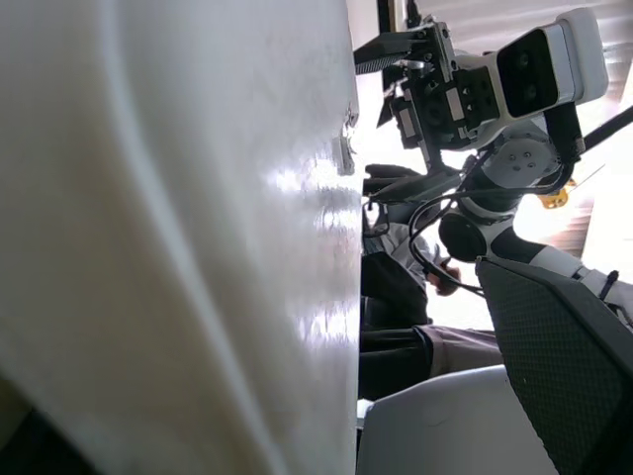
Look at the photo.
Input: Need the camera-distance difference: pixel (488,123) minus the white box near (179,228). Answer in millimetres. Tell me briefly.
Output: by 162 mm
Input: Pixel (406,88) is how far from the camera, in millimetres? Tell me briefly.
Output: About 226 mm.
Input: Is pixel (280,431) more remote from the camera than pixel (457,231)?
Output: No
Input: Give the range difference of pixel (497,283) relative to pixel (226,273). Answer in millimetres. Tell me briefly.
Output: 27 mm.
